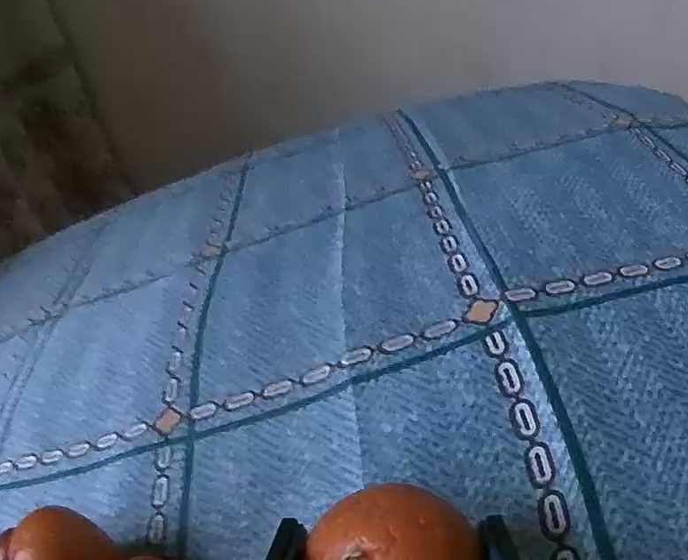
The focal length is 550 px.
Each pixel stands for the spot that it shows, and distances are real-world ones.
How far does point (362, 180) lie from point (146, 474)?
0.20m

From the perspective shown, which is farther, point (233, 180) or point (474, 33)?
point (474, 33)

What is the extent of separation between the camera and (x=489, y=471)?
144 millimetres

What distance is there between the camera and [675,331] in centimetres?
15.9

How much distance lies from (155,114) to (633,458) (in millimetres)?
1101

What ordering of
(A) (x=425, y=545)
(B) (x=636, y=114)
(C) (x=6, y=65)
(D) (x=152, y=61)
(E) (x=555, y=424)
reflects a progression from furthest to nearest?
(D) (x=152, y=61)
(C) (x=6, y=65)
(B) (x=636, y=114)
(E) (x=555, y=424)
(A) (x=425, y=545)

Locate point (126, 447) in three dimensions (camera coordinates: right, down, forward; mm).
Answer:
(-88, 63, 200)

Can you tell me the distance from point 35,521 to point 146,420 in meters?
0.08

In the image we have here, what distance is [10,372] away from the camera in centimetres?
27.8

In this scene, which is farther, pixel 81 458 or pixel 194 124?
pixel 194 124

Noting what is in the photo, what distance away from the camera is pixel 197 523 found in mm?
162

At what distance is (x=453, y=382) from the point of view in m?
0.17

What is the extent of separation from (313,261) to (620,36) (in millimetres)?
1000

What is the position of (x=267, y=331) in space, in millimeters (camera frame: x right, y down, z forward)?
(-32, 21, 229)

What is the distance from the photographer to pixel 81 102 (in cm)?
98.5

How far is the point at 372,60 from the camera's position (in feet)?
3.28

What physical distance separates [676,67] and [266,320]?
3.669ft

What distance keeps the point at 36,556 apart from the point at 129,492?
58mm

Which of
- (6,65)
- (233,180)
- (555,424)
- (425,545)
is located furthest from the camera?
(6,65)

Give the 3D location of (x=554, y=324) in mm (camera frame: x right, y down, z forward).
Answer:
(72, 13, 177)

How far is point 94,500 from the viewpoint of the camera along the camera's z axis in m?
0.18

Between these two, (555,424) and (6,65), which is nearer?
(555,424)

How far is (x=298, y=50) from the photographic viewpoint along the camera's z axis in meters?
0.99
